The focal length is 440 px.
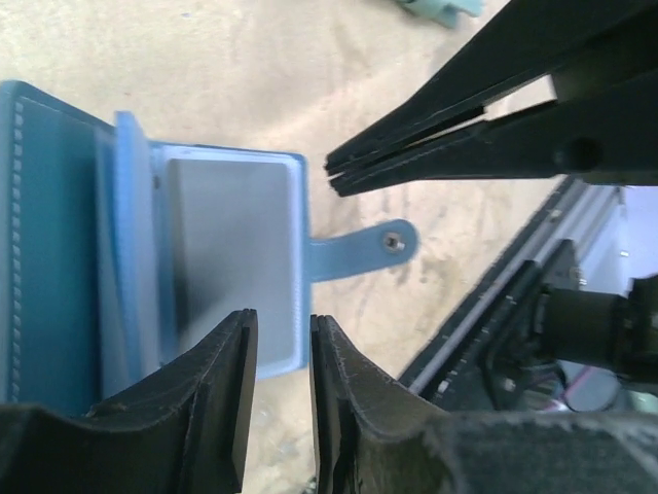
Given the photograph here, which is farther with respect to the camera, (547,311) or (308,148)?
(547,311)

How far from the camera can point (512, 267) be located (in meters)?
0.396

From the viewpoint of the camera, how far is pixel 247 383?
130 mm

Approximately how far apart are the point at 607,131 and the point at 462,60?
0.037m

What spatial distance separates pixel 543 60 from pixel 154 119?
132mm

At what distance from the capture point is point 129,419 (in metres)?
0.062

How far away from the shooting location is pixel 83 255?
0.096 m

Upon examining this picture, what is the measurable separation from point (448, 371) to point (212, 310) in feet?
0.710

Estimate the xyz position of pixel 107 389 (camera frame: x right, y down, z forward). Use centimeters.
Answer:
(-5.0, 3.2, 9.8)

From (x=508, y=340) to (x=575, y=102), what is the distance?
0.306 metres

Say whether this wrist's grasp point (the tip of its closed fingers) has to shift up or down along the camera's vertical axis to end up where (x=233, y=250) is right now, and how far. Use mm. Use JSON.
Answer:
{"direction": "up", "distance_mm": 24}

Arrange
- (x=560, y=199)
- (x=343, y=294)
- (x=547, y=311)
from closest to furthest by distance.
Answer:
(x=343, y=294) < (x=547, y=311) < (x=560, y=199)

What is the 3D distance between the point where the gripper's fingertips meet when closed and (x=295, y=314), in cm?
5.4

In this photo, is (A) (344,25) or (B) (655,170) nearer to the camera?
(B) (655,170)

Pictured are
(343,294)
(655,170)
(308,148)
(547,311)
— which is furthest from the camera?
(547,311)

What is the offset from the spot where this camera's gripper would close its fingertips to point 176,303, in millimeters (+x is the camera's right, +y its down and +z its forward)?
(-41, -5, 13)

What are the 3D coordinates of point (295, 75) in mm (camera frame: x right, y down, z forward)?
(-16, -83, 213)

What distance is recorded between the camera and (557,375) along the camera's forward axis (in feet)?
1.315

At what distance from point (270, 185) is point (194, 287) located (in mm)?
53

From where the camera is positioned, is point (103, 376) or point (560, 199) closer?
point (103, 376)

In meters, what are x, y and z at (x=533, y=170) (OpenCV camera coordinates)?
(0.047, -0.018, 0.106)

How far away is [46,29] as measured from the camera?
13.9 centimetres

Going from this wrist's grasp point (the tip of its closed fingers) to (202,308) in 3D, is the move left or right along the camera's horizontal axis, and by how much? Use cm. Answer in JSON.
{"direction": "left", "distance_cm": 3.3}

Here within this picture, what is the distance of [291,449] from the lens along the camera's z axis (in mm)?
223

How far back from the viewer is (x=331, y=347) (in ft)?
0.348

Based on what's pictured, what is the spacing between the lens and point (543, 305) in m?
0.396

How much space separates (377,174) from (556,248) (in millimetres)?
378
